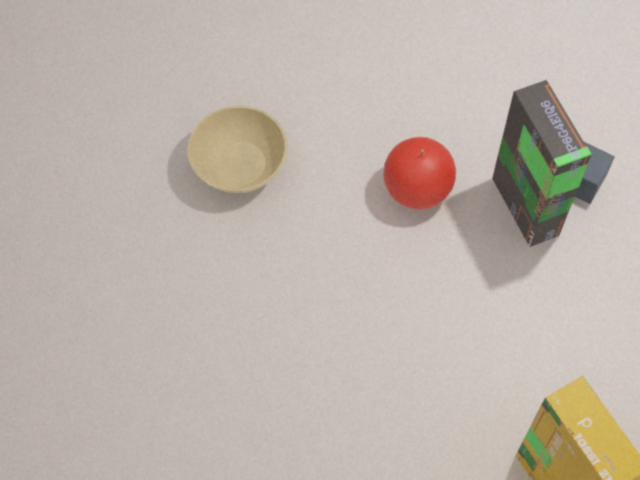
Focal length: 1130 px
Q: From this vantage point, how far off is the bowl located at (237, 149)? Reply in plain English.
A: Roughly 1.28 meters from the viewpoint.
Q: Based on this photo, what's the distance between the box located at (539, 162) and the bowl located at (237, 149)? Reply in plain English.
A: My estimate is 0.35 meters.
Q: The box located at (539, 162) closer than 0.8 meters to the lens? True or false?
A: False
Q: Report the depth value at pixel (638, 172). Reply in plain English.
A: Its depth is about 1.27 meters.
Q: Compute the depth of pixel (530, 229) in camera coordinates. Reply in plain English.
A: 1.20 meters.
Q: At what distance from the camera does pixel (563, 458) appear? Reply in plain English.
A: 1.00 meters or so.
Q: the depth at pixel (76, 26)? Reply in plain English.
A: Pixel (76, 26) sits about 1.37 meters away.
